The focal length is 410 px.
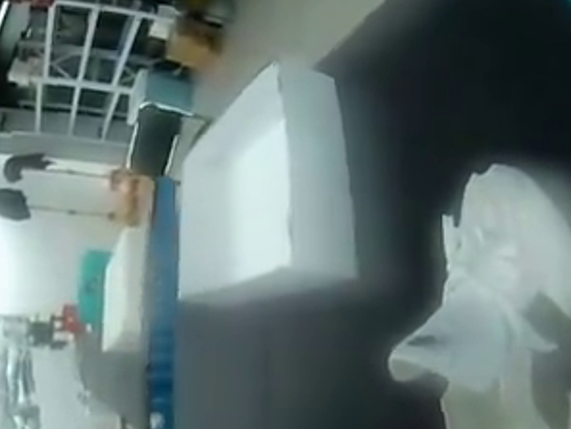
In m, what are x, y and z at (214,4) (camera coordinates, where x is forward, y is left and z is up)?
(3.007, 0.456, 1.740)

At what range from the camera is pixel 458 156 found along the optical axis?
1.267 ft

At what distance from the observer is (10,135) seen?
4.054 m

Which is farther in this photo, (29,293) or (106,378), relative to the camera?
(29,293)

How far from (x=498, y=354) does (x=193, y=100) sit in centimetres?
368.8

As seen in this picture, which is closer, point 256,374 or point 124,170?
point 256,374

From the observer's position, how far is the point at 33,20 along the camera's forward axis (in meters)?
3.404

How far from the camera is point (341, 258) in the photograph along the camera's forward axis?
48.3 centimetres

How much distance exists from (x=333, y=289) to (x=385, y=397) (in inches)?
6.23

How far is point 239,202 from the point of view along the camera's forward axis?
77.0 cm

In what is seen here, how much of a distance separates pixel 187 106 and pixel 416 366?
3.699 meters

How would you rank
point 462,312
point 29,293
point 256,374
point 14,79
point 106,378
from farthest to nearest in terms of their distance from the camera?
point 29,293 → point 14,79 → point 106,378 → point 256,374 → point 462,312

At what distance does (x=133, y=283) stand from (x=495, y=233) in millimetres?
977

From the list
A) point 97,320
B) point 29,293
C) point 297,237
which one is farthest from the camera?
point 29,293

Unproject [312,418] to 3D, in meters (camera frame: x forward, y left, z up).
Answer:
(0.499, -0.048, -0.267)

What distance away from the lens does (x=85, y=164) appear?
4395 millimetres

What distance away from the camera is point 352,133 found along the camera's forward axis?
1.744ft

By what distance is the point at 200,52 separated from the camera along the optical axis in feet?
9.950

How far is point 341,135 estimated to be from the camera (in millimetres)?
545

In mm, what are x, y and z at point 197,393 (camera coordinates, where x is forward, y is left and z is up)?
(837, 189, -403)

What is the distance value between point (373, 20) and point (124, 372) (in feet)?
5.185

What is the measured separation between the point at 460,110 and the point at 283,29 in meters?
2.183

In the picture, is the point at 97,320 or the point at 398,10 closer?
the point at 398,10
